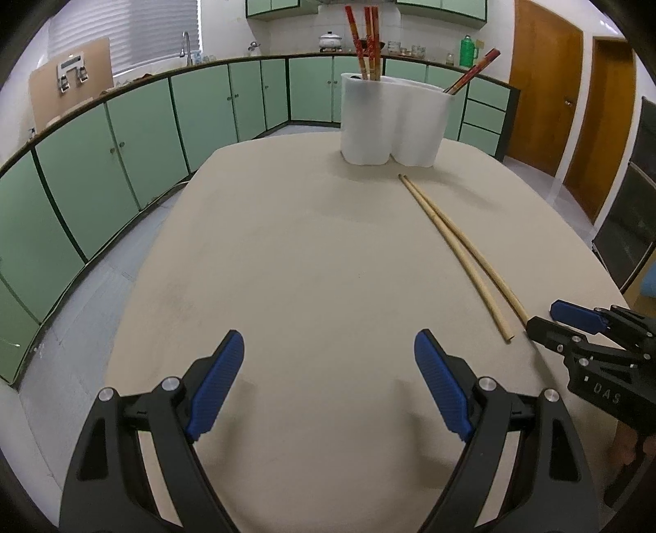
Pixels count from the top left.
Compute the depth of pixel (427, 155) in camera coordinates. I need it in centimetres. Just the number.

31.4

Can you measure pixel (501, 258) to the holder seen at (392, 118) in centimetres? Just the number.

20.8

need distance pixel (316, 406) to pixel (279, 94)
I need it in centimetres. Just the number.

250.9

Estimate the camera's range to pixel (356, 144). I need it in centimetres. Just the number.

29.7

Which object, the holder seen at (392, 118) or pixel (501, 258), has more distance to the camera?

holder seen at (392, 118)

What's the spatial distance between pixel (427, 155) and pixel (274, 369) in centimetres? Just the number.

33.1

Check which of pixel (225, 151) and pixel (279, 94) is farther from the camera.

pixel (279, 94)

